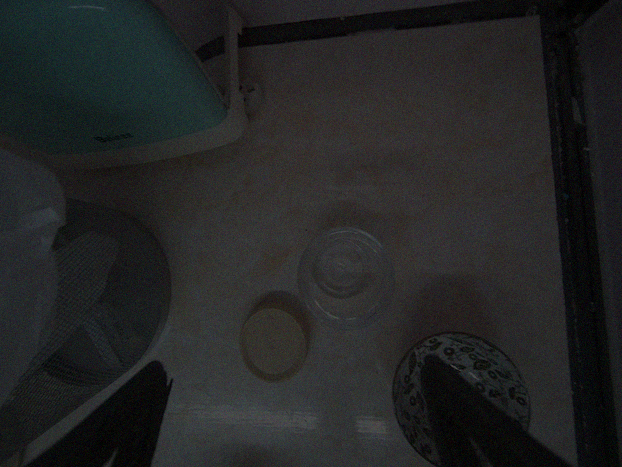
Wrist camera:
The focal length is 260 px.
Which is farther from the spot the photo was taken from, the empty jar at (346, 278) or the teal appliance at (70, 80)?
The empty jar.
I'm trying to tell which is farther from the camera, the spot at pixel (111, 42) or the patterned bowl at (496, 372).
The patterned bowl at (496, 372).
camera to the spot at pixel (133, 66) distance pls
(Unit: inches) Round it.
8 inches.
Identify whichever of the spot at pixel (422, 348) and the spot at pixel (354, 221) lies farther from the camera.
The spot at pixel (354, 221).
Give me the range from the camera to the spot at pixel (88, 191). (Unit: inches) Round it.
14 inches.
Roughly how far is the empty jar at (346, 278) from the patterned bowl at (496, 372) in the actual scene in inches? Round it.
7 inches.
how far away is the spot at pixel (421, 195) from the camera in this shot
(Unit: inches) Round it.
13 inches.
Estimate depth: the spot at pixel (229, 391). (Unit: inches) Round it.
13 inches.
